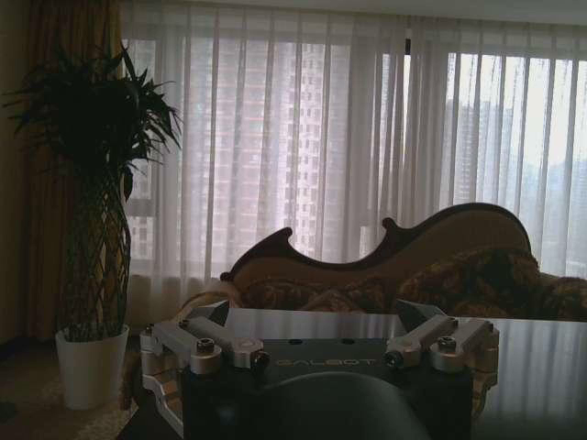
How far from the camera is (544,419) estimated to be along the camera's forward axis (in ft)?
1.198

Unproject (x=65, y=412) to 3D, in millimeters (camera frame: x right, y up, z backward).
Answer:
(-1076, -880, -1691)

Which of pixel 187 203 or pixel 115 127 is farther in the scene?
pixel 187 203

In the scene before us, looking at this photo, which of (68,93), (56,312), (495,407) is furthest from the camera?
(56,312)

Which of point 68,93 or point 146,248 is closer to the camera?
point 68,93

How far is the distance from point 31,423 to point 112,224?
959mm

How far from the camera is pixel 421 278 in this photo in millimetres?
1728

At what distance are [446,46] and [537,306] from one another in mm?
1857

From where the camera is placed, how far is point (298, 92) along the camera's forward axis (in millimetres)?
2473

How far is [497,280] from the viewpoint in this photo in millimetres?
1668

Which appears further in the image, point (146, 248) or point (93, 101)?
point (146, 248)

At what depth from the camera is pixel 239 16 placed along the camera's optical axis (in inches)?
95.86

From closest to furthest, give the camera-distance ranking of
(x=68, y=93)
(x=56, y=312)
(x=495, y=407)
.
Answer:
(x=495, y=407) → (x=68, y=93) → (x=56, y=312)

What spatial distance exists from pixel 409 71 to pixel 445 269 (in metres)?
1.521

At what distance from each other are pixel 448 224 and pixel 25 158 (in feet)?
8.494

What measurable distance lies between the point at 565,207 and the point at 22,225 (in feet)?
12.133

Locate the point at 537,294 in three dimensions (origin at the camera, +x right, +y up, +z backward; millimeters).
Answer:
(1115, -319, -1647)

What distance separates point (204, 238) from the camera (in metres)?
2.496

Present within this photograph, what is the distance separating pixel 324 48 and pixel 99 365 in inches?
91.34

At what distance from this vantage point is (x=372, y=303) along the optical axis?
169.7cm

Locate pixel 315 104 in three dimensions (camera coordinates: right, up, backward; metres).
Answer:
(0.142, 0.834, -2.482)

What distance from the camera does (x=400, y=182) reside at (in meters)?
2.539

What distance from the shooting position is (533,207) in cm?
257.3
